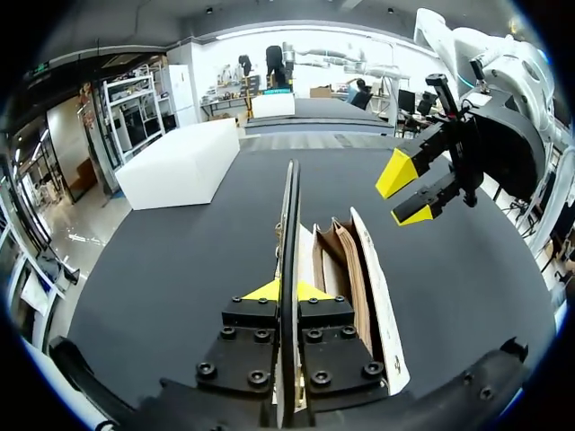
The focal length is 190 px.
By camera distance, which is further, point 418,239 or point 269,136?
point 269,136

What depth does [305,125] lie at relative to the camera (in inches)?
44.78

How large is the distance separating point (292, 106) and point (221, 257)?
4.577 feet

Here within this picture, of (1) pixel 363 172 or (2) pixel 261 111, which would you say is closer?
(1) pixel 363 172

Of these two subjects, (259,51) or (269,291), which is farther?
(259,51)

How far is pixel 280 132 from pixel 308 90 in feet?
14.12

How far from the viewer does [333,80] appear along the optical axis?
414.7 cm

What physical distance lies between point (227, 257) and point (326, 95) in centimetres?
521.4

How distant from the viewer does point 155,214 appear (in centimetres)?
45.5

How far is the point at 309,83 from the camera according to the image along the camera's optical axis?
4229mm

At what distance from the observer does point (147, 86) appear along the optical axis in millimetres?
2454

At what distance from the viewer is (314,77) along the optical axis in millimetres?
4126

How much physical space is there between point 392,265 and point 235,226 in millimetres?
325

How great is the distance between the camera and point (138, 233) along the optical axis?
397mm

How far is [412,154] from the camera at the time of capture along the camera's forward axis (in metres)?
0.13

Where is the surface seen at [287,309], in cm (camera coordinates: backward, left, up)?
(-8.6, 0.0, -4.7)

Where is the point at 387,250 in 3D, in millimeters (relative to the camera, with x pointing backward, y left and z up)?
(-322, -191, -70)

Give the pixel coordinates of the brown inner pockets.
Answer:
(346, 260)
